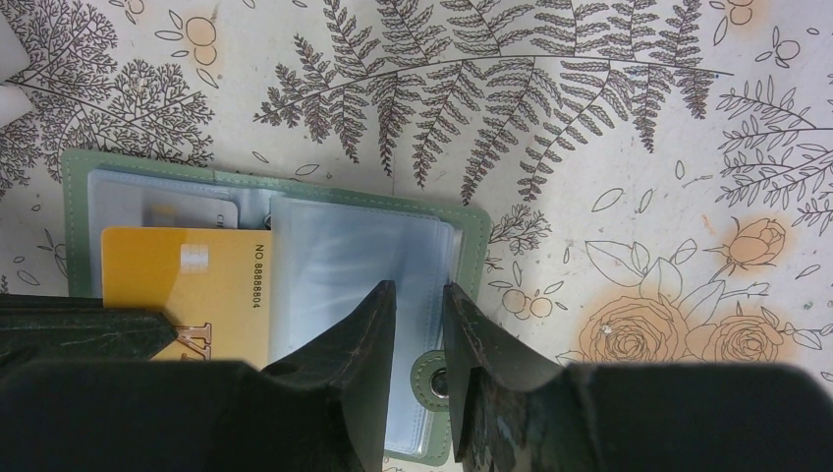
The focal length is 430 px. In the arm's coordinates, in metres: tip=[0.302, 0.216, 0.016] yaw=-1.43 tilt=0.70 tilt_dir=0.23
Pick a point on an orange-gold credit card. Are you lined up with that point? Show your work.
Orange-gold credit card: pixel (192, 274)
Going straight down, the gripper lands at: (419, 287)
Error right in the picture: about -0.078 m
Error up in the picture: about 0.009 m
Picture right, in the arm's axes = (cos(yaw), sin(yaw)) = (cos(-1.43), sin(-1.43)) = (0.140, -0.990)
Picture up, in the arm's axes = (-sin(yaw), cos(yaw)) = (0.990, 0.140)
Move = error right * picture right + error up * picture up = -0.078 * (0.140, -0.990) + 0.009 * (0.990, 0.140) = (-0.002, 0.078) m
Goal = tip + move = (0.302, 0.216) + (-0.002, 0.078) = (0.300, 0.294) m
Distance to move = sqrt((-0.002)^2 + 0.078^2) = 0.078 m
Lined up (within 0.02 m)? 0.078 >= 0.02, so no
